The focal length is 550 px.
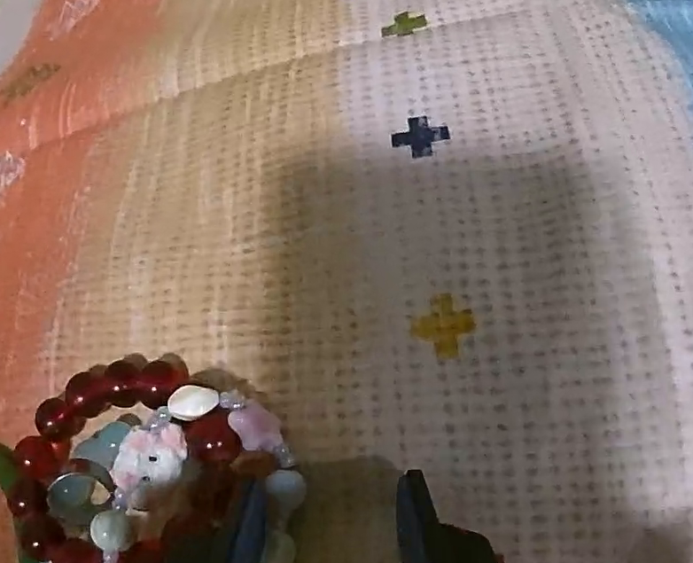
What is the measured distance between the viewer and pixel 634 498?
0.098m

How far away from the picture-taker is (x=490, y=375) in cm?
12.0

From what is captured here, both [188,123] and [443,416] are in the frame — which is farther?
[188,123]

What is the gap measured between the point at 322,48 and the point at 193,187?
68 mm

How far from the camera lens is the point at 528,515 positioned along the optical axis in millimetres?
104

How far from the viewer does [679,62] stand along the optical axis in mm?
142

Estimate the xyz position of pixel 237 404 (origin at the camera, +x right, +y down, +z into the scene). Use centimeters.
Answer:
(-2.7, 3.0, 13.0)

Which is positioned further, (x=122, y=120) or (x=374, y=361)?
(x=122, y=120)

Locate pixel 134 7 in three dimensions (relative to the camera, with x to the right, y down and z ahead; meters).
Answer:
(-0.110, -0.149, 0.249)

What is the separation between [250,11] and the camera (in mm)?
211

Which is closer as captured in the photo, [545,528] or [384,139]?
[545,528]

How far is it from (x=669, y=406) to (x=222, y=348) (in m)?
0.112

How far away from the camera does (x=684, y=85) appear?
13.8cm

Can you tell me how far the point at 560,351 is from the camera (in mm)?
117

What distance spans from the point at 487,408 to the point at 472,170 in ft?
0.212

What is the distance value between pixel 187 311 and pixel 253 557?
7.7cm

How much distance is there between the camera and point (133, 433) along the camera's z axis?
5.27 inches

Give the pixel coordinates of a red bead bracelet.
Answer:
(128, 386)

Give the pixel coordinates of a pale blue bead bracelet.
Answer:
(97, 448)
